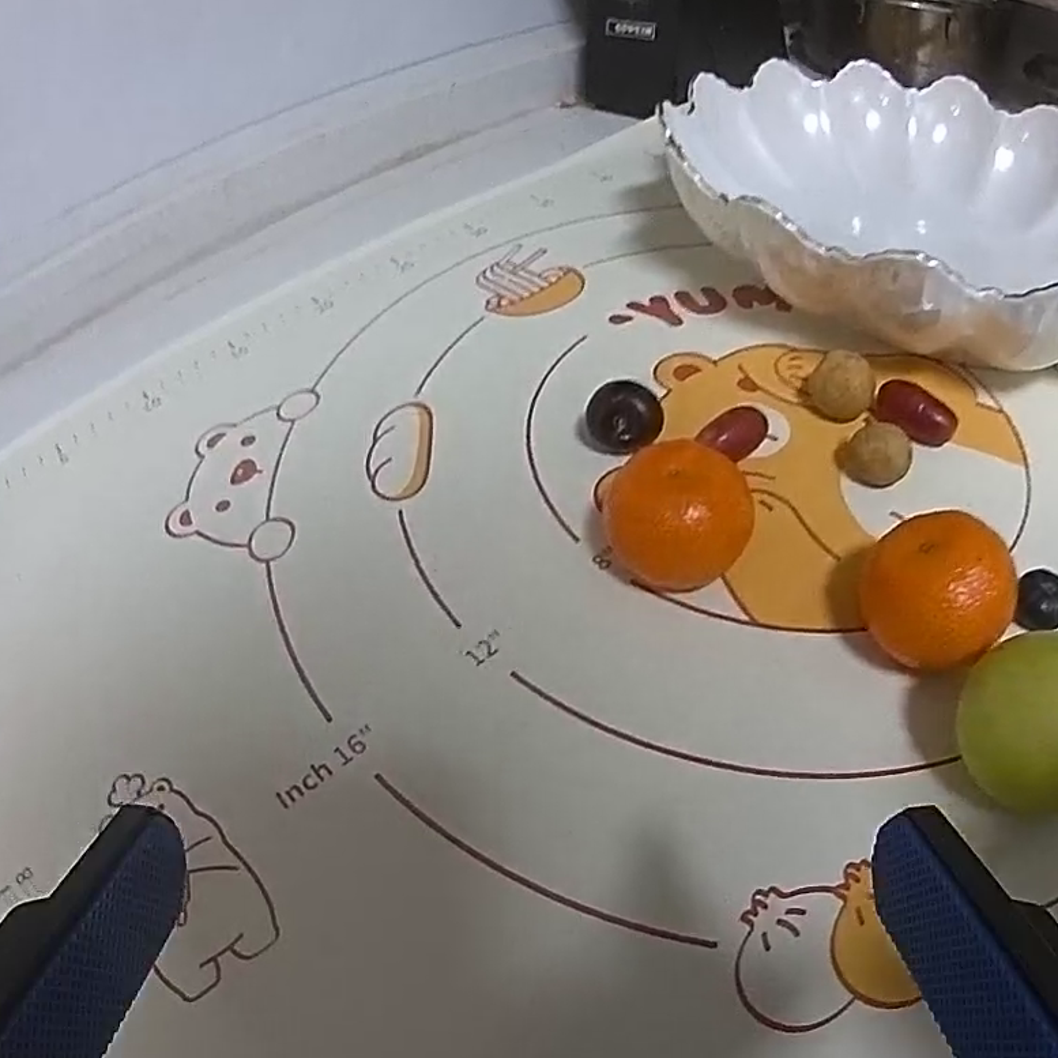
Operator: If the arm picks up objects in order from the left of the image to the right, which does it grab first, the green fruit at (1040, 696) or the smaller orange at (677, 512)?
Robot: the smaller orange
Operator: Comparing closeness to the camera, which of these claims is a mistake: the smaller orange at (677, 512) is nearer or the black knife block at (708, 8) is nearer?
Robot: the black knife block is nearer
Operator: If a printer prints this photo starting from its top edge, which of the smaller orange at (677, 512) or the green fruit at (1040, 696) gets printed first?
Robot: the smaller orange
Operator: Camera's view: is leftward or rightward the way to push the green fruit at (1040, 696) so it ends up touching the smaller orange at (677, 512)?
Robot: leftward
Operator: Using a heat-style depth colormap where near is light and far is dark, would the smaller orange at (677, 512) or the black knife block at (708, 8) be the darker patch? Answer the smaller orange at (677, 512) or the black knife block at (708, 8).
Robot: the black knife block
